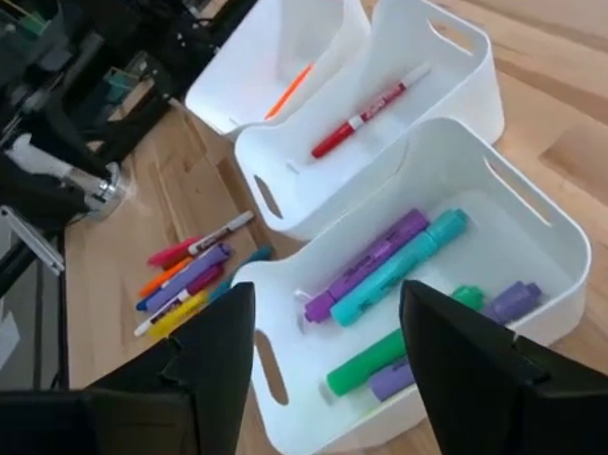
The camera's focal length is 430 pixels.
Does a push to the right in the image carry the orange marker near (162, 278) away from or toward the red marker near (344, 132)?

Toward

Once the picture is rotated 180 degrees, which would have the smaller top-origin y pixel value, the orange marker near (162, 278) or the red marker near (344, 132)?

The orange marker

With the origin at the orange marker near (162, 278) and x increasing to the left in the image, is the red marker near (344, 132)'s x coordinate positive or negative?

Negative

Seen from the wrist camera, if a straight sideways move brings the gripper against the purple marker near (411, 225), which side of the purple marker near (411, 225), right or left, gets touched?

Left

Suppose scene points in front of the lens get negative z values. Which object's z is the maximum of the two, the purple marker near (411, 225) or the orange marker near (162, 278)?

The purple marker

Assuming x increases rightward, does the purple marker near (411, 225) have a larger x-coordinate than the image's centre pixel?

Yes

